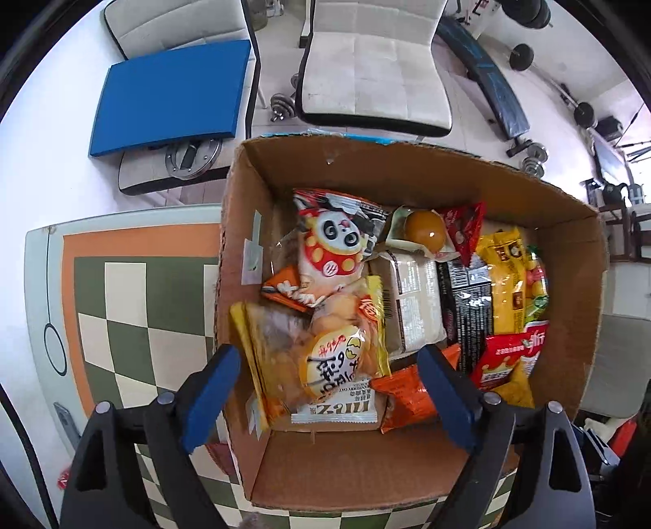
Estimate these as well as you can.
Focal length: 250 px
**Question:** Tell me the distance from the viewpoint to the surface at x=220, y=184. (in cm) Digits only.
**Answer:** 92.6

**Question:** The surface at x=163, y=448 is how far from the camera? (in cm) Digits only.
**Answer:** 4.6

**Question:** Let me know the depth of the surface at x=483, y=462. (in cm) Digits only.
**Answer:** 4.3

